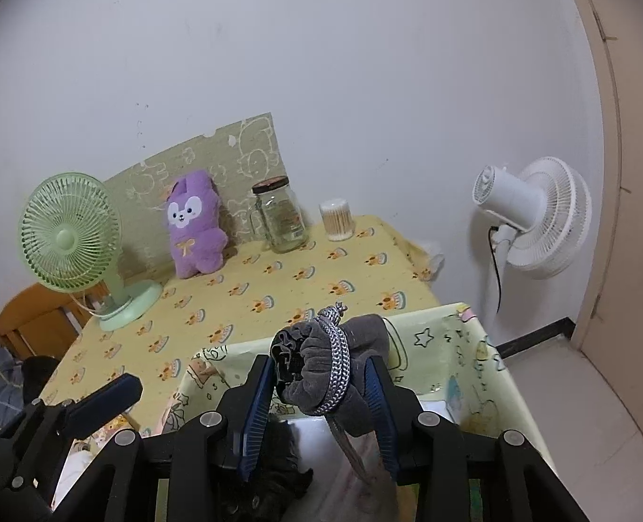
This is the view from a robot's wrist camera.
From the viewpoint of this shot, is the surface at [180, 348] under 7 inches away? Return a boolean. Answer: False
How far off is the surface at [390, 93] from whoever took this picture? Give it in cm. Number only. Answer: 56.1
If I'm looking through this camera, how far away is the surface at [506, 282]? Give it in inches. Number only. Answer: 32.0
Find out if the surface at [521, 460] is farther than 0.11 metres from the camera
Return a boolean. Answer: False
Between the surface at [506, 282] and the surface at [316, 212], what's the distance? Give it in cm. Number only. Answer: 65.3
